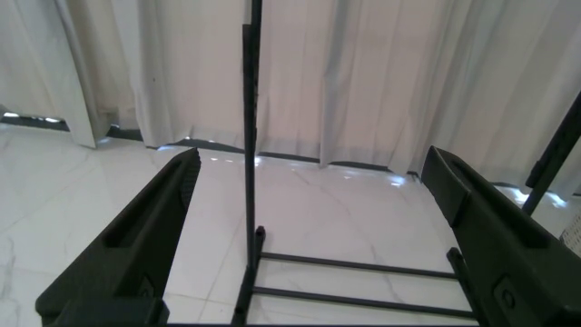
the surface at (245,44) depth = 54 centimeters.
farther from viewpoint the surface at (136,32) vs the surface at (217,94) = The surface at (217,94).
straight-line distance the surface at (245,44) to the surface at (142,62) = 104 centimeters.
dist the surface at (25,305) to the surface at (405,132) = 155 centimeters.
camera range to the surface at (25,305) = 80 centimeters.
lens-to-surface at (299,51) distance = 134 centimeters.
